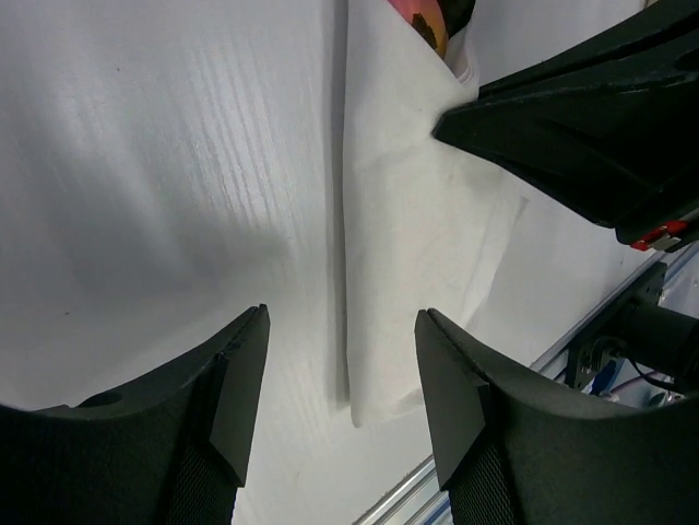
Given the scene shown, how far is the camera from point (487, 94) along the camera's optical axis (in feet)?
0.524

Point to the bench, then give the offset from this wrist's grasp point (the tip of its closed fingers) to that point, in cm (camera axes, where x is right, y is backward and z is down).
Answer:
(165,164), offset (-5.4, 1.7, -4.9)

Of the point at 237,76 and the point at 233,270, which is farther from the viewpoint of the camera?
the point at 233,270

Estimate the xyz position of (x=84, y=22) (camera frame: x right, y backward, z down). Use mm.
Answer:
(-69, -110, -63)

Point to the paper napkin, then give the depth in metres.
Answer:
[404,275], 0.190 metres

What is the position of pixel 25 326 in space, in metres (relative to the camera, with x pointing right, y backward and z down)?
(-0.094, -0.122, 0.018)

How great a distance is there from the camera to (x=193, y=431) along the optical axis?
0.077m

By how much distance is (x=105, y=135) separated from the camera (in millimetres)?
120

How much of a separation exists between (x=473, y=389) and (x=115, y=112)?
0.387 feet

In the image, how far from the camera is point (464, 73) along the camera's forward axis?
0.153m

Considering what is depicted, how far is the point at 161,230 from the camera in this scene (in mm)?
137

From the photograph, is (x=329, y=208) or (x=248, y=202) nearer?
(x=248, y=202)

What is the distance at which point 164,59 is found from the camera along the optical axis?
12.3cm

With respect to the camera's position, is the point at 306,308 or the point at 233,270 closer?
the point at 233,270

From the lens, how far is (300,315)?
0.603 feet

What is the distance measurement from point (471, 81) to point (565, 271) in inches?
9.20

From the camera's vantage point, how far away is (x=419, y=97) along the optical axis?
0.160 meters

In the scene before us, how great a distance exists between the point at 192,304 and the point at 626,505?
0.137 m
